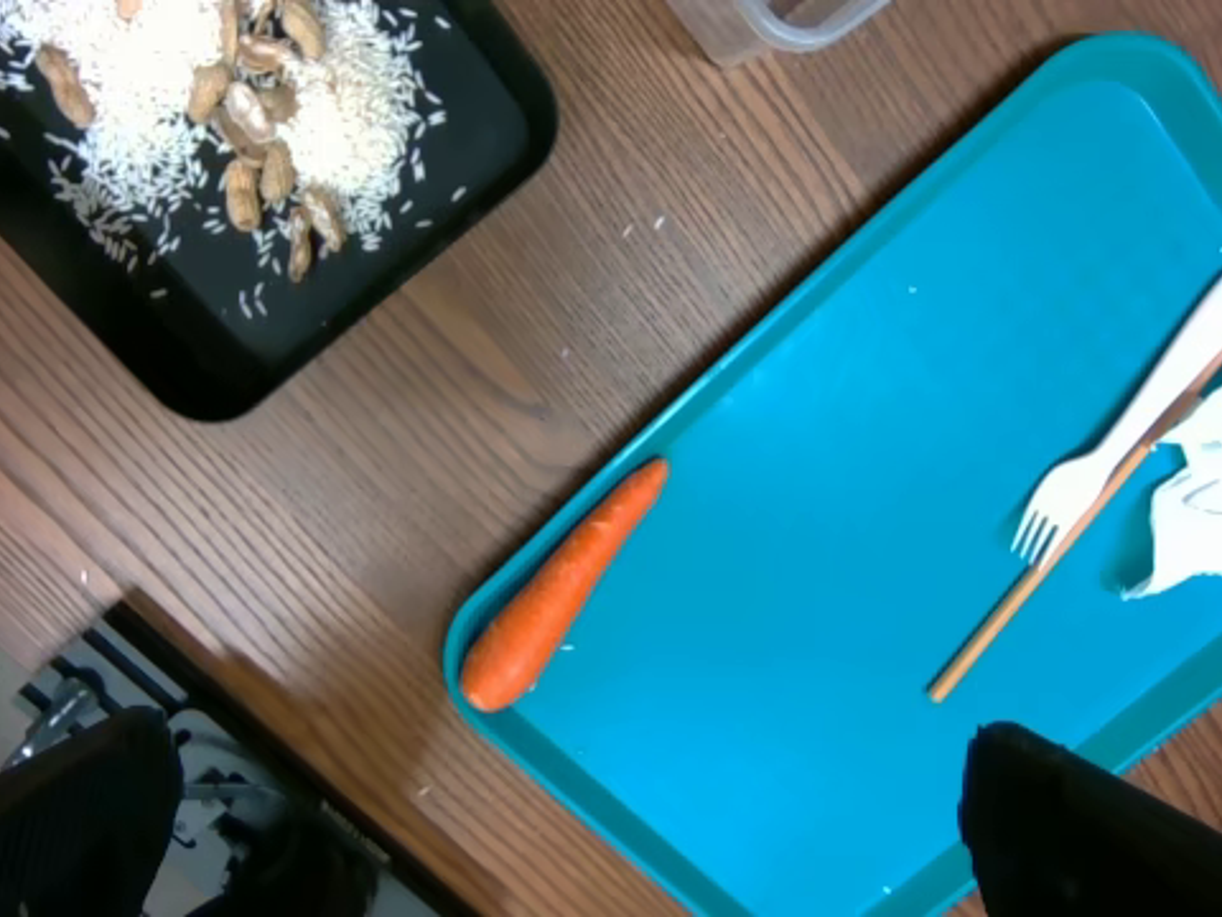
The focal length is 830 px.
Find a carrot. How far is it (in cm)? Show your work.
Pixel: (523, 638)
Edge pixels: (472, 705), (657, 458)
Span in the image = sqrt((657 - 472)^2 + (705 - 458)^2) = 309 px
Physical span ≈ 13.5 cm
Distance = focal length * physical span / span in the image = 830 * 13.5 / 309 = 36.3 cm
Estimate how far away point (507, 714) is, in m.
0.392
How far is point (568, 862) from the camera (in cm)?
42.2
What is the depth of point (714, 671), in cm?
39.7
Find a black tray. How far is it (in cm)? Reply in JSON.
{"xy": [204, 352], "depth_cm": 34.2}
